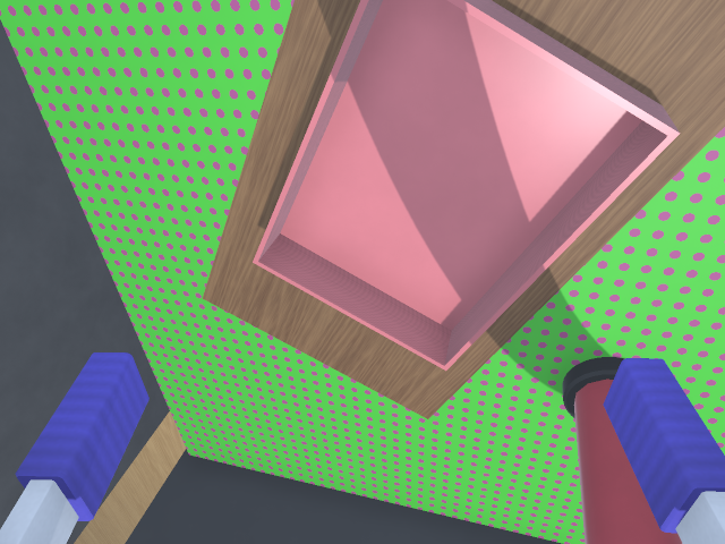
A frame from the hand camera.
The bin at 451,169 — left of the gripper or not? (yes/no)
no
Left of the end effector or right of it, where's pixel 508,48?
right
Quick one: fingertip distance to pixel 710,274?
42.6 centimeters
